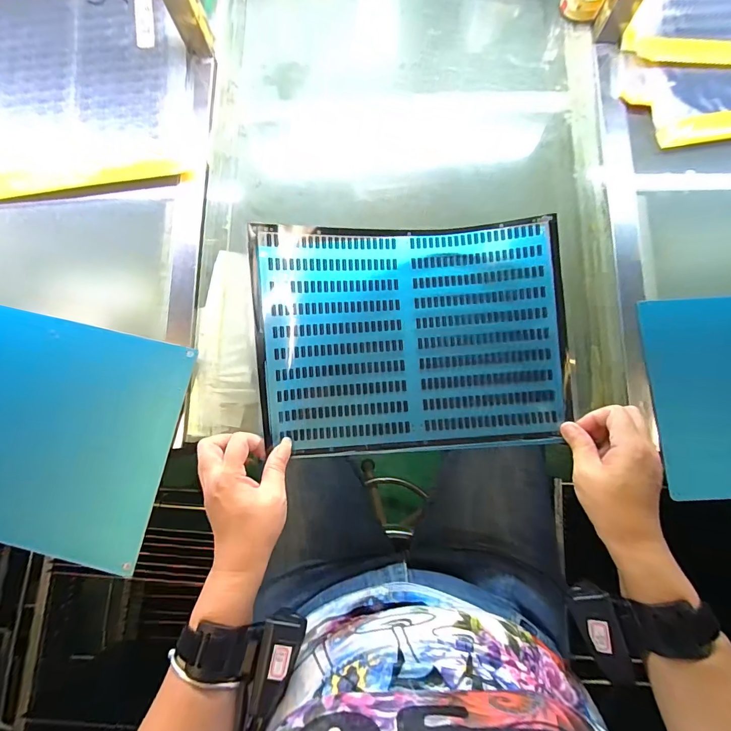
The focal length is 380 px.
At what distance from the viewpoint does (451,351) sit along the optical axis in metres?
0.41

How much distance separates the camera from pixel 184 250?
17.67 inches

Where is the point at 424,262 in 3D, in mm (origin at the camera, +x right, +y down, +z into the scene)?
(65, -114, 421)

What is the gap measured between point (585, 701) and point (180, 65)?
0.80 meters

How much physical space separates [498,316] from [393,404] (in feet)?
0.49

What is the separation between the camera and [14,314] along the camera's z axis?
1.572ft

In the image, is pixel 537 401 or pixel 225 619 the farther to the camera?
pixel 537 401

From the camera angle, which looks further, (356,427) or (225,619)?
(356,427)

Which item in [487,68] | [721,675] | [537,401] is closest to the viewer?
[721,675]

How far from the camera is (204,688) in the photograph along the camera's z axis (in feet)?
0.98

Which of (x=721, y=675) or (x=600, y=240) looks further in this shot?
(x=600, y=240)

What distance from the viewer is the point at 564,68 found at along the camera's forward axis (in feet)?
1.52

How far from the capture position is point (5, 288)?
18.36 inches

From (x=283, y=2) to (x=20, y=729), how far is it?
1.17 m

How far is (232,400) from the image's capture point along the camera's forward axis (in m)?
0.42

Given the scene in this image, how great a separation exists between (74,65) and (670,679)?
89.2 centimetres

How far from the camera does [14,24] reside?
498mm

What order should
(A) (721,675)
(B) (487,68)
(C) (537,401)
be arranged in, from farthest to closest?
(B) (487,68), (C) (537,401), (A) (721,675)

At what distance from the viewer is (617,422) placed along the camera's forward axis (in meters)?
0.36

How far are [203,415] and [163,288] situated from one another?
156mm

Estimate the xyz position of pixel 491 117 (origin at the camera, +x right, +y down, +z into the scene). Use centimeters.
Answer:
(15.3, -30.2, 46.2)

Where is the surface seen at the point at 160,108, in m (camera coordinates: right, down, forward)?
(-0.252, -0.315, 0.466)

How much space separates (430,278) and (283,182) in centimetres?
21.5
